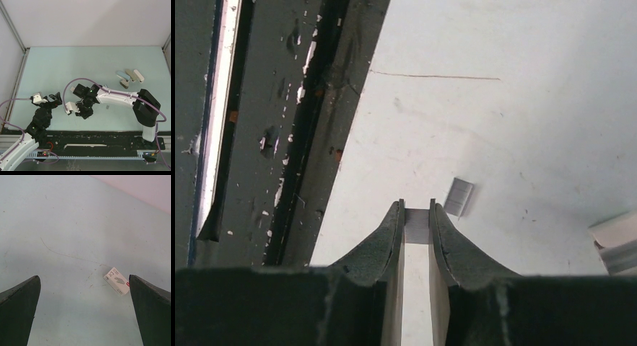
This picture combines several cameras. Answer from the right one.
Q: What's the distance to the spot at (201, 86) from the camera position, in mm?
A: 203 millimetres
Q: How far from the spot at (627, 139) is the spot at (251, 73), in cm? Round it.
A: 23 centimetres
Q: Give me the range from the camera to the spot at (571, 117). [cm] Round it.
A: 18 centimetres
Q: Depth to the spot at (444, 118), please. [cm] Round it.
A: 19 centimetres
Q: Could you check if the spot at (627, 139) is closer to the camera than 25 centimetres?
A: yep
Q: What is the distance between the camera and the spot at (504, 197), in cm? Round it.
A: 20 centimetres
